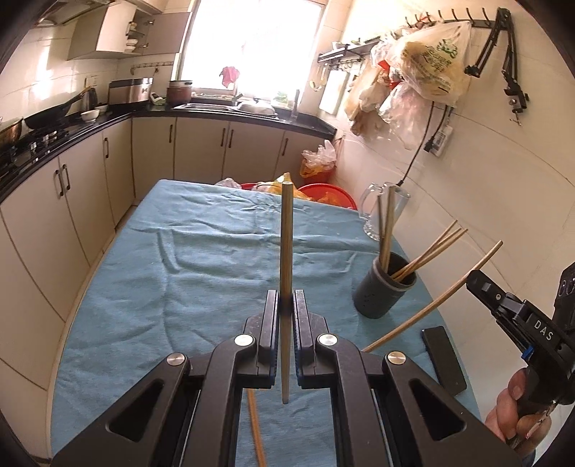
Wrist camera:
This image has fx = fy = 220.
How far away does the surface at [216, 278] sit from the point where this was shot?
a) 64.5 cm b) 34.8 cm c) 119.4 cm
b) 34.8 cm

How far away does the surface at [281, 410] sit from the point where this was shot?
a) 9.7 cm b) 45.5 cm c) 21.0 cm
c) 21.0 cm

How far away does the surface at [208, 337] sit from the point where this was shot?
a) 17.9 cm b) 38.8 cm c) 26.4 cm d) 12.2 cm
c) 26.4 cm

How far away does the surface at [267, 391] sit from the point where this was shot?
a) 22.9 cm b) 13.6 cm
a) 22.9 cm

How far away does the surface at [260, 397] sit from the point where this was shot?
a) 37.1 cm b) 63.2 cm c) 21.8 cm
c) 21.8 cm

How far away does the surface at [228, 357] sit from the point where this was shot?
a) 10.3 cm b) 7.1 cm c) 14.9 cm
b) 7.1 cm

